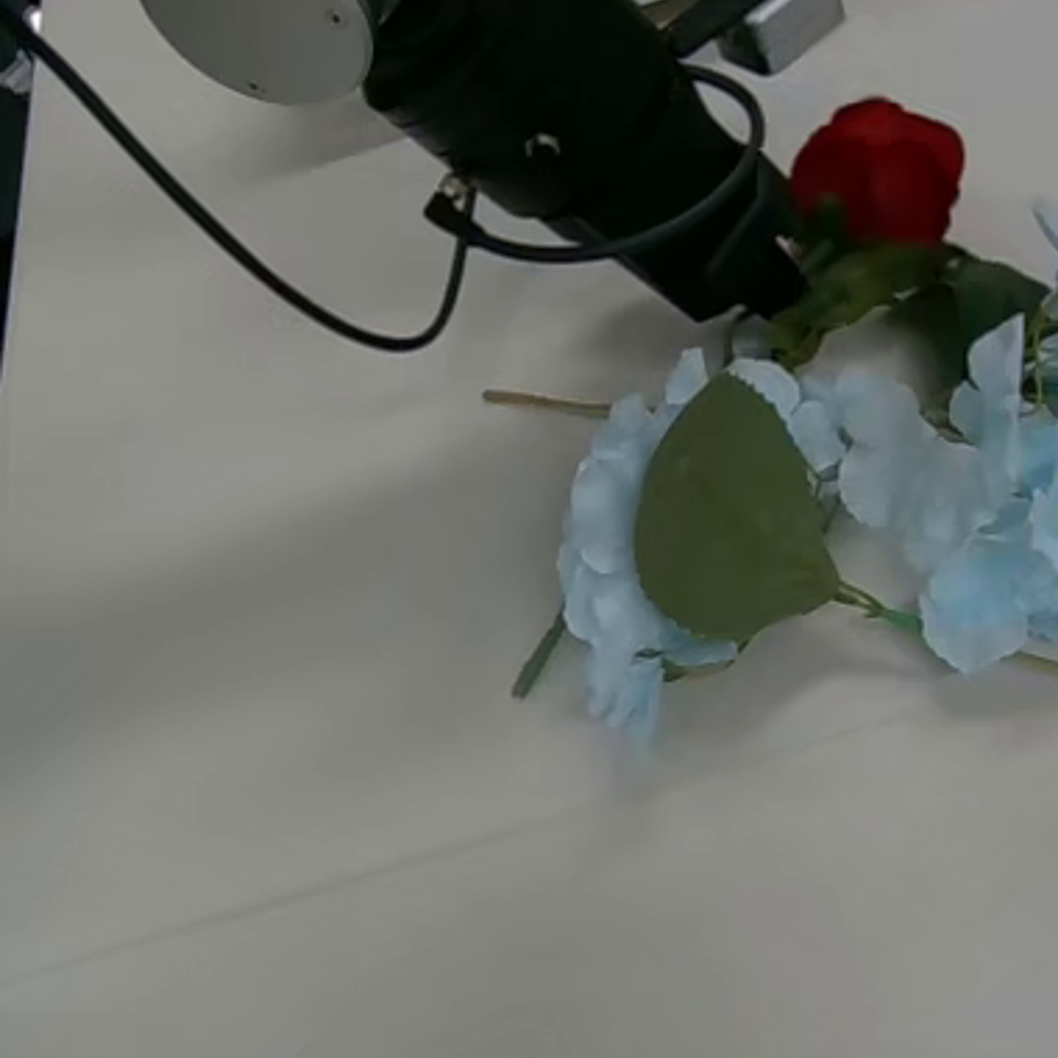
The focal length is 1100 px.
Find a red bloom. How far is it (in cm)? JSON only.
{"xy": [883, 171], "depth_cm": 45.9}
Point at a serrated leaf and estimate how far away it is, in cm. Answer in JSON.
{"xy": [730, 522], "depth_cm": 36.6}
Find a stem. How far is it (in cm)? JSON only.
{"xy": [502, 399], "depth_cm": 51.7}
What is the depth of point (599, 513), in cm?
39.3
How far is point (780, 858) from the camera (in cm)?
38.6
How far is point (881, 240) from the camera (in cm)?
46.8
